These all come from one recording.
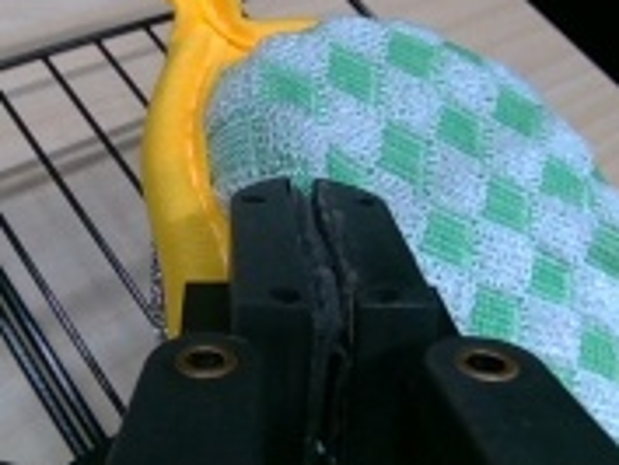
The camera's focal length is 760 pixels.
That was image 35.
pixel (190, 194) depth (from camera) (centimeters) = 12.1
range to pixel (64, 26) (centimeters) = 26.4
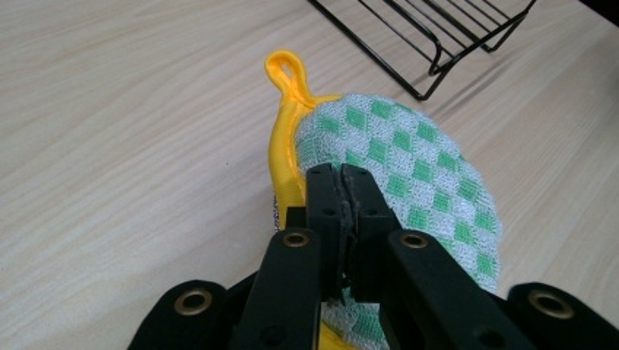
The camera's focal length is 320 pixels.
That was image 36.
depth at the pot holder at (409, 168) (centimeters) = 14.5
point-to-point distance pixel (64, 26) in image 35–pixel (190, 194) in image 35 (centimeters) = 17.3
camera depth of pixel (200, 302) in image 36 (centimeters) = 6.1
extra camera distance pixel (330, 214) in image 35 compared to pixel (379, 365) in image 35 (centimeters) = 2.2
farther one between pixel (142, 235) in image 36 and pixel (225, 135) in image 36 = pixel (225, 135) in image 36
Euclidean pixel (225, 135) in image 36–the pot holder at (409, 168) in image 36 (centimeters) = 11.9
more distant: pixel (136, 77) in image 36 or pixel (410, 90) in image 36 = pixel (410, 90) in image 36
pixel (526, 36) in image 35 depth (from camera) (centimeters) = 36.0
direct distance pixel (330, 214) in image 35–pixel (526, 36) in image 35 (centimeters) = 28.8
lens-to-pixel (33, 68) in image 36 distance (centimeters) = 20.4
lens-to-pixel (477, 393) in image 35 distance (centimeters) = 7.0
